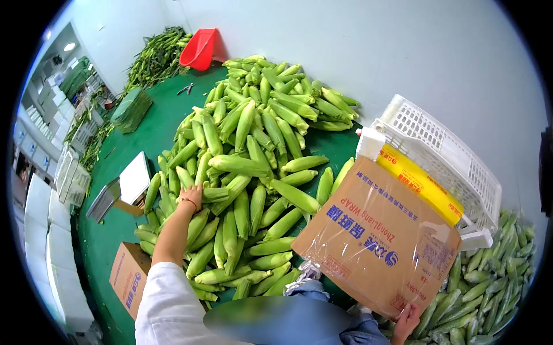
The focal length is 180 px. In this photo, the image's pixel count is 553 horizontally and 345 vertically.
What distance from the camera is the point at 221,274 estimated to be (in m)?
0.545

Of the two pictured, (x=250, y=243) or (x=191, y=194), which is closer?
(x=191, y=194)

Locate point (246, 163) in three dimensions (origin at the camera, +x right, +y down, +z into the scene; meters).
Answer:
(-0.134, -0.032, 0.647)

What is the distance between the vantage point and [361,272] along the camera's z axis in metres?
0.364

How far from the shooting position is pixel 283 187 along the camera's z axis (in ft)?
2.222

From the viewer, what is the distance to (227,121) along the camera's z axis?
0.715m

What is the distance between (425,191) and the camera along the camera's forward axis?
0.436 metres

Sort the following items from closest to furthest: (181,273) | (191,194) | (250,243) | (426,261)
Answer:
1. (181,273)
2. (426,261)
3. (191,194)
4. (250,243)

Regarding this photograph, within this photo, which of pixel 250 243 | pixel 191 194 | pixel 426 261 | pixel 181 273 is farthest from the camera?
pixel 250 243

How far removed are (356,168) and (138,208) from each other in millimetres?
1076

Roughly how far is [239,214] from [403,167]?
0.604 meters

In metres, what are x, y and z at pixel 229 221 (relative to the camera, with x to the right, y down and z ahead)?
(-0.199, 0.186, 0.631)

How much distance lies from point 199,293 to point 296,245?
1.679 ft

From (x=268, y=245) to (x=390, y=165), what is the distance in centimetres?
52.2

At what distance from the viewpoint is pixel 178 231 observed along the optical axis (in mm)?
350

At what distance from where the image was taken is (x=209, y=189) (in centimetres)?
59.9

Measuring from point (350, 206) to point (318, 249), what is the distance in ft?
0.461

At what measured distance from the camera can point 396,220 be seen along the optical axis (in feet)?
1.331

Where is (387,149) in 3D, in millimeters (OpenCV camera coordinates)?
(349, -75, 515)

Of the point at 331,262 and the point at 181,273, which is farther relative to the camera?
the point at 331,262

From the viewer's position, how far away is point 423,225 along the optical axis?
383mm

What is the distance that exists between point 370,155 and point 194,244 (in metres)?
0.718

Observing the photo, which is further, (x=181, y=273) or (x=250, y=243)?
(x=250, y=243)
